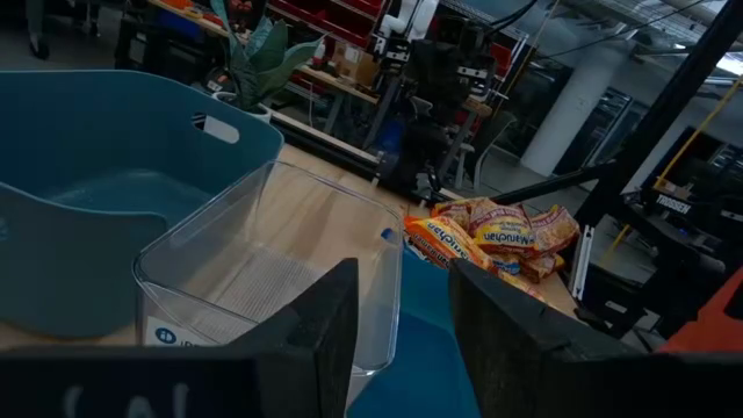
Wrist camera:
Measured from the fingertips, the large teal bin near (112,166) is 443 millimeters away.
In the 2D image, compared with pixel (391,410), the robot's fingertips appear higher.
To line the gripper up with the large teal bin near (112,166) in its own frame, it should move 308 millimeters to the left and 39 millimeters down.
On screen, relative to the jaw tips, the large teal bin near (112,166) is higher.
